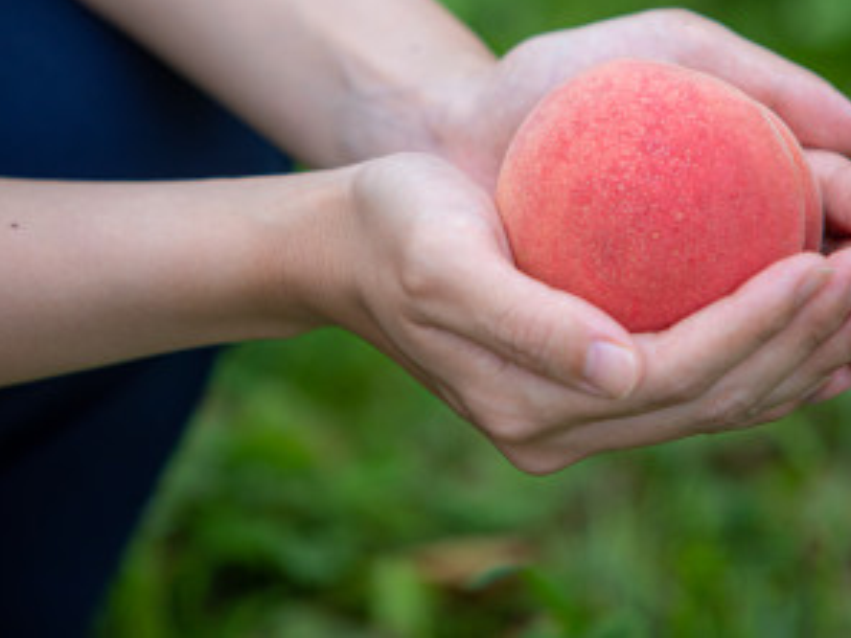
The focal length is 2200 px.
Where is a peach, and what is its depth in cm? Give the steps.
Pixel: (654, 191)
Opposite edges: (498, 188), (817, 196)
Apparent size = sqrt((817 - 498)**2 + (196 - 188)**2) = 319 px
Physical size ~ 8.0 cm
Depth = focal length * physical size / apparent size = 2200 * 8.0 / 319 = 55.2 cm
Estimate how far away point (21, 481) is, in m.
0.681
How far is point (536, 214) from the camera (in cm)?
55.7
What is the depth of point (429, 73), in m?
0.643
